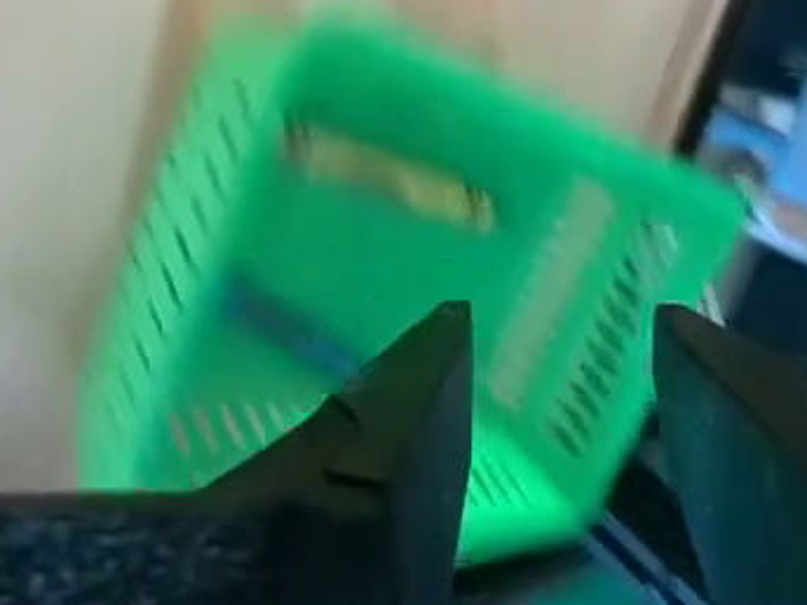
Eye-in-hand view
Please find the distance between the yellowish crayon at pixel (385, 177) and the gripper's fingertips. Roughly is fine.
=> ~4 inches
